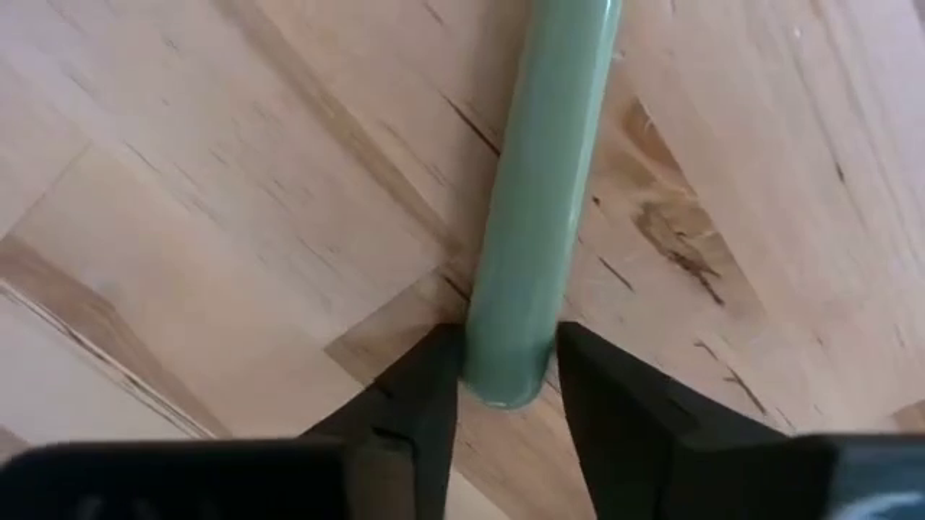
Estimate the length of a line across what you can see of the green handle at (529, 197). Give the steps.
True size ≈ 1.3 cm
Opposite edges: (493, 190), (579, 207)
Size in the image = √((579 - 493)² + (207 - 190)²) = 88 px
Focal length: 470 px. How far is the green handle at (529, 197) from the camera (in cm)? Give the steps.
Distance from the camera = focal length × true size / size in the image = 470 × 1.3 / 88 = 6.9 cm
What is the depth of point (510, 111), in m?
0.069
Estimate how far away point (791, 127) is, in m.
0.073
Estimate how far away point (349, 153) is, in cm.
7.4
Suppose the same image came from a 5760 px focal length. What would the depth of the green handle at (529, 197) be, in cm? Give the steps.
Distance from the camera = focal length × true size / size in the image = 5760 × 1.3 / 88 = 85.1 cm
